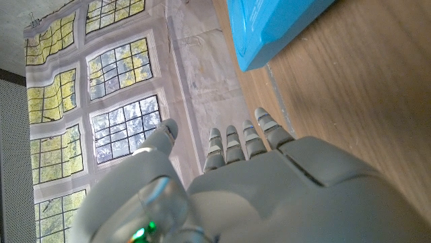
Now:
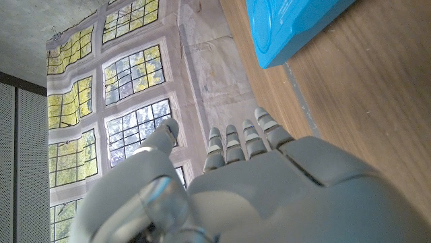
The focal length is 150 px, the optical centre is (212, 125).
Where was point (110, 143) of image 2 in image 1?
[96, 139]
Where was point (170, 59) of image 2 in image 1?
[157, 53]
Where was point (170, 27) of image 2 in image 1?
[157, 19]
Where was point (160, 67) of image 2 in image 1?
[148, 61]
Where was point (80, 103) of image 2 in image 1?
[63, 97]
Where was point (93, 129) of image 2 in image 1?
[77, 125]
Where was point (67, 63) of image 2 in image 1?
[48, 54]
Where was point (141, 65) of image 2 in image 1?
[127, 59]
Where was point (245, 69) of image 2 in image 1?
[234, 66]
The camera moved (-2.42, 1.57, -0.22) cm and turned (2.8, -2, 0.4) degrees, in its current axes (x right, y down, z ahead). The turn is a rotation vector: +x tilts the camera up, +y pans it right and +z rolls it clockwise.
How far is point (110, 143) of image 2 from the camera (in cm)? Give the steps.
Same point in image 1: (96, 139)
Lens distortion: small
Without the rotation = (96, 139) rotated by (-2.8, 2, -0.4) degrees = (104, 147)
Parallax in x = 104 - 110 = -6 px, too small to triangulate
Depth ~ 56.8 cm
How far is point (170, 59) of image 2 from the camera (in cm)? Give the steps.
Same point in image 1: (157, 53)
Lens distortion: small, but non-square pixels can throw off triangulation
Depth ~ 58.9 cm
